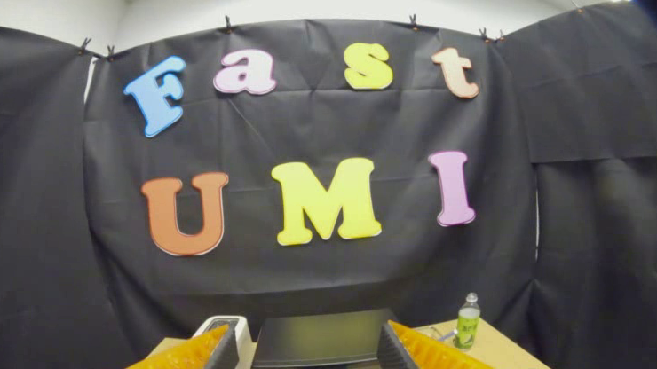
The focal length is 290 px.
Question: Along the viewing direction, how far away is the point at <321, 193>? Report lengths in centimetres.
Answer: 95.5

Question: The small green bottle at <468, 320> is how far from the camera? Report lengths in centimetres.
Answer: 61.4

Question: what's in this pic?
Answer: A black cloth backdrop with big colourful letters on it, seen from behind a gripper with orange fingers over a table.

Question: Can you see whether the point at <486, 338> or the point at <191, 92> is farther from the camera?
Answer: point at <191, 92>

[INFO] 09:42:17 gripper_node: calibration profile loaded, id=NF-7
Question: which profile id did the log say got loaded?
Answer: NF-7

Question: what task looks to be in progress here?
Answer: No clear task is visible; the gripper isn't holding anything.

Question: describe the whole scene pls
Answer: Black fabric hangs across the background, held up with clips, and colourful letters on it spell "Fast UMI". Below it is a light wooden table with a dark flat object, a white item and a small bottle with a green label. Two orange gripper fingers poke in at the bottom edge.

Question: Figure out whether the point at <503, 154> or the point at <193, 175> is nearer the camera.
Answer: point at <193, 175>

